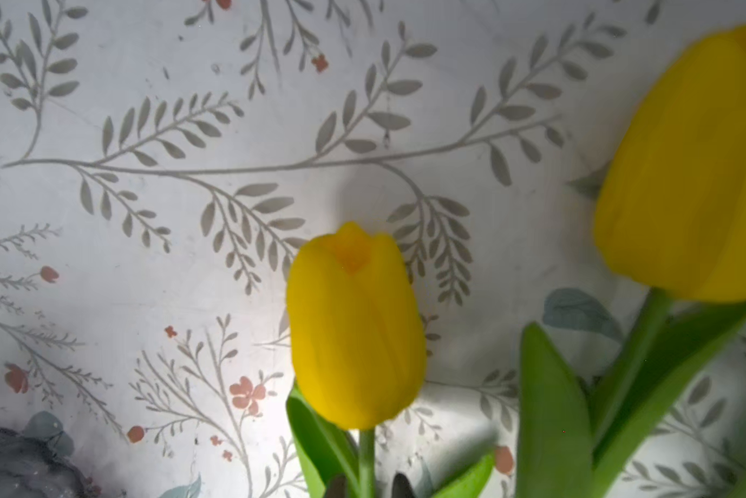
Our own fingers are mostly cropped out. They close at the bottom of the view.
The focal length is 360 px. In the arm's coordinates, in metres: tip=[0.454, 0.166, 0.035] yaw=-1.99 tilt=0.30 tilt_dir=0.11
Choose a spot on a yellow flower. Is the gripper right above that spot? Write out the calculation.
Yellow flower: at (732, 163)
Where the gripper would land: (379, 470)
Error right in the picture ≈ 0.059 m
Error up in the picture ≈ 0.074 m
Picture right, in the arm's axes = (cos(yaw), sin(yaw)) = (cos(-1.99), sin(-1.99)) = (-0.407, -0.913)
Picture up, in the arm's axes = (-sin(yaw), cos(yaw)) = (0.913, -0.407)
Move = error right × picture right + error up × picture up = 0.059 × (-0.407, -0.913) + 0.074 × (0.913, -0.407) = (0.044, -0.084) m
New position = tip + move = (0.454, 0.166) + (0.044, -0.084) = (0.498, 0.082) m
Length of the move = √(0.044² + (-0.084)²) = 0.095 m
Lined up (within 0.02 m)? 0.095 ≥ 0.02, so no
